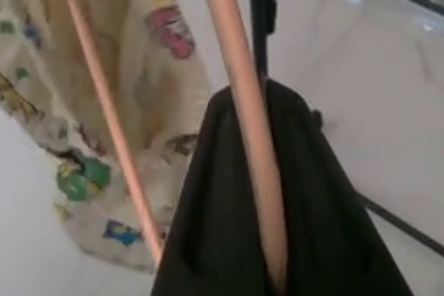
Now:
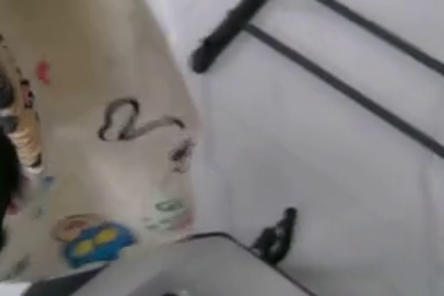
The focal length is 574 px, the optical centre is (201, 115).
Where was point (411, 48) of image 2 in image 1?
[410, 227]
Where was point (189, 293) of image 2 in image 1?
out of view
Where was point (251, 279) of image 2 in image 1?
out of view
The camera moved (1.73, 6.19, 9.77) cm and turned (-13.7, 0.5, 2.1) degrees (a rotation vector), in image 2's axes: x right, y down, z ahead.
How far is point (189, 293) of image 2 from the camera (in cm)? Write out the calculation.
Same point in image 1: out of view, so can't triangulate
Depth by eye ~ 73.2 cm
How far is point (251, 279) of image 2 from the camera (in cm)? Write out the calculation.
Same point in image 1: out of view, so can't triangulate
Depth by eye ~ 73.1 cm
